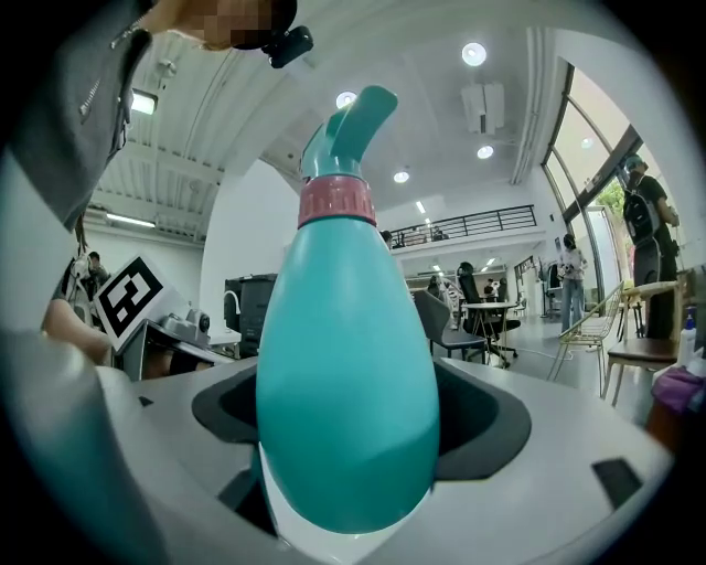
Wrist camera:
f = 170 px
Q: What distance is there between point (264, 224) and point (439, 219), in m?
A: ~5.286 m
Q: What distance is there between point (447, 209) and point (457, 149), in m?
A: ~1.894 m
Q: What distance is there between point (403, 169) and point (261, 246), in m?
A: ~4.708 m
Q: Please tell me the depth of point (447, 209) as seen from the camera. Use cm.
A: ~486.2 cm
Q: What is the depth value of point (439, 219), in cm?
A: ~515.7 cm
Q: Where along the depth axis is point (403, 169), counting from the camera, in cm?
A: ~456.1 cm
